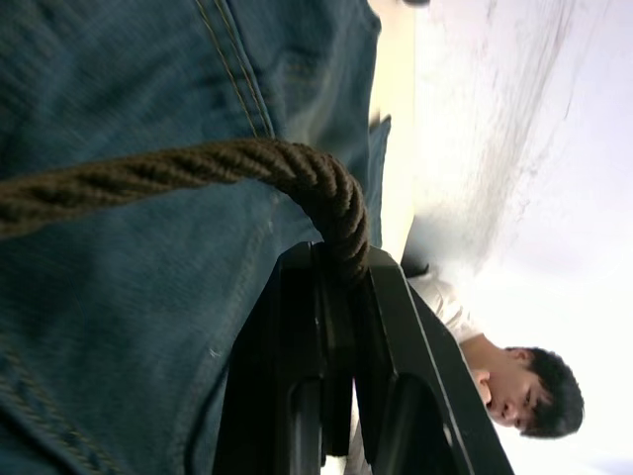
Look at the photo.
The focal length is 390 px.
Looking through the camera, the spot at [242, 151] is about 2.4 in away.
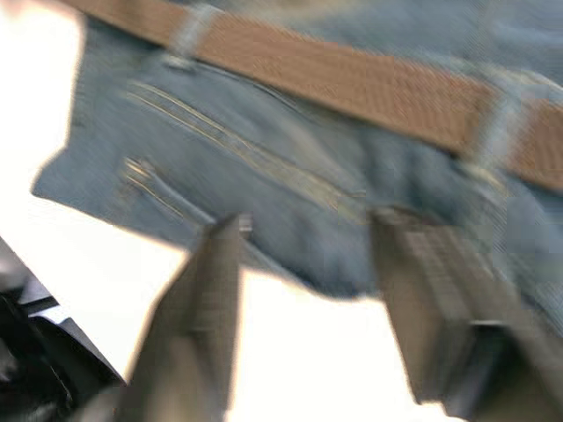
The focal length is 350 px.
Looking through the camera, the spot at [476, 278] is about 2.4 in away.
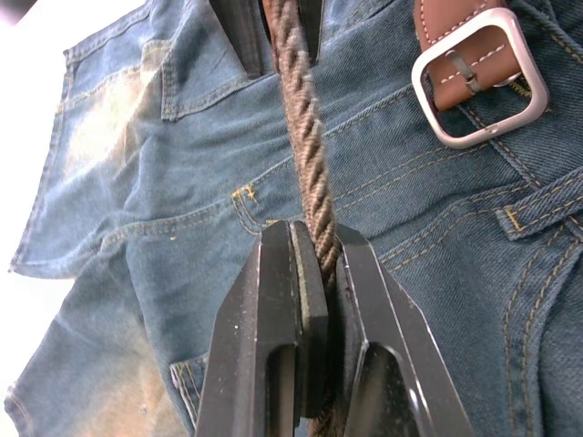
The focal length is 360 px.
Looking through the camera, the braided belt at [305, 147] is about 3.1 in away.
